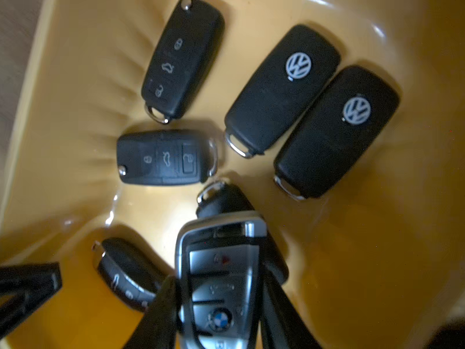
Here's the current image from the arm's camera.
**Can you estimate how wide the black car key at (296, 69) actually is?
a) 3.2 centimetres
b) 1.7 centimetres**
a

